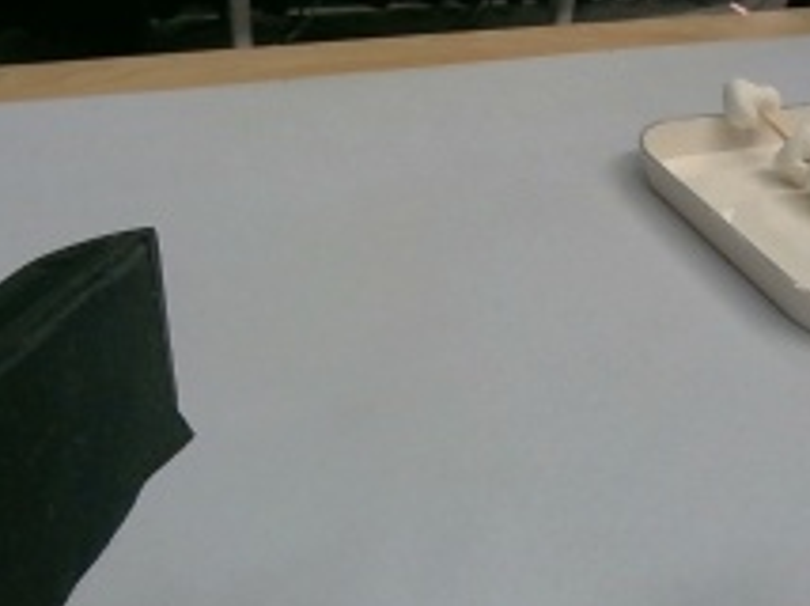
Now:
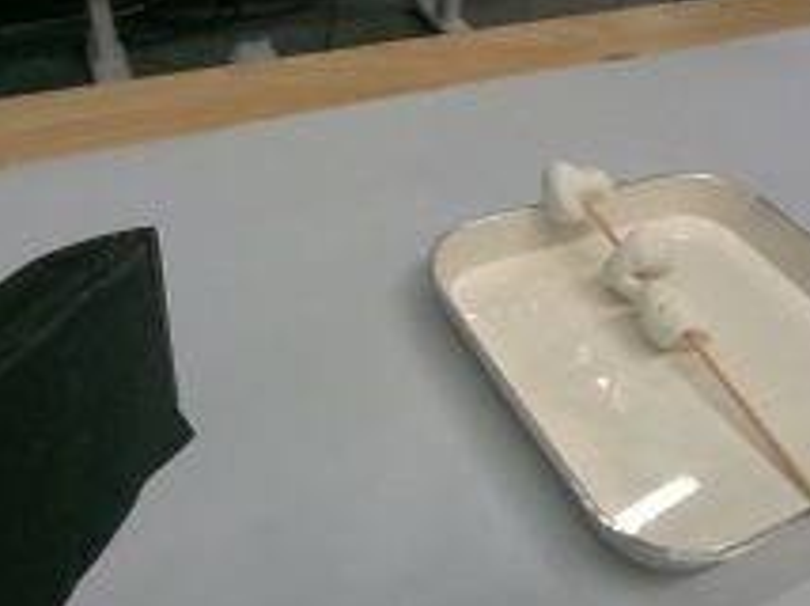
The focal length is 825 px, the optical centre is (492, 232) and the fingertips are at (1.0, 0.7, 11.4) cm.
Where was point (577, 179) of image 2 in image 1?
[754, 91]
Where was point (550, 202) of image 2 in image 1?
[730, 111]
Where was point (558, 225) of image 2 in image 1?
[735, 131]
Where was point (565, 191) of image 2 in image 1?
[745, 97]
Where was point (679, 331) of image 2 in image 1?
out of view
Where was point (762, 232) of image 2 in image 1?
out of view
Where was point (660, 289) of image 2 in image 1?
out of view
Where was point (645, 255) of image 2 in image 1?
out of view
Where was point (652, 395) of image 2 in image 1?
out of view
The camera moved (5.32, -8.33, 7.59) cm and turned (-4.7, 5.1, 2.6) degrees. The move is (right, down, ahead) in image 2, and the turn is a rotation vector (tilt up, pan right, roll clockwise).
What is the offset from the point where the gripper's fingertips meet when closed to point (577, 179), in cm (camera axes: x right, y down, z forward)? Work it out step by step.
In image 1: (754, 91)
Lens distortion: small
Without the rotation = (754, 91) rotated by (4.7, -5.1, -2.6) degrees = (671, 14)
Shift in y = 14 - 179 = -165 px
Pixels from centre = 14 - 232 = -218 px
Depth = (focal length * move down - pixels from centre * move ahead) / shift = (825 * (-8.33) - (-218) * 7.59) / (-165) = (-6872.25 - (-1654.62)) / (-165) = -5217.63 / (-165) = 31.6 cm
Right of the camera = (x - centre x) * depth / focal length = (577 - 492) * 31.6 / 825 = 3.3 cm
Down from the camera = (y - centre y) * depth / focal length = (179 - 232) * 31.6 / 825 = -2.0 cm
Offset = (right, down, depth) - fingertips = (3.3, -2.0, 31.6) - (1.0, 0.7, 11.4) = (2.3, -2.7, 20.2) cm
Between the fingers? no
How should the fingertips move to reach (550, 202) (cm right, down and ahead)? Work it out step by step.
In image 1: (730, 111)
Lens distortion: small
Without the rotation = (730, 111) rotated by (4.7, -5.1, -2.6) degrees = (648, 35)
Shift in y = 35 - 202 = -167 px
Pixels from centre = 35 - 232 = -197 px
Depth = (focal length * move down - pixels from centre * move ahead) / shift = (825 * (-8.33) - (-197) * 7.59) / (-167) = (-6872.25 - (-1495.23)) / (-167) = -5377.02 / (-167) = 32.2 cm
Right of the camera = (x - centre x) * depth / focal length = (550 - 492) * 32.2 / 825 = 2.3 cm
Down from the camera = (y - centre y) * depth / focal length = (202 - 232) * 32.2 / 825 = -1.2 cm
Offset = (right, down, depth) - fingertips = (2.3, -1.2, 32.2) - (1.0, 0.7, 11.4) = (1.3, -1.9, 20.8) cm
Between the fingers? no
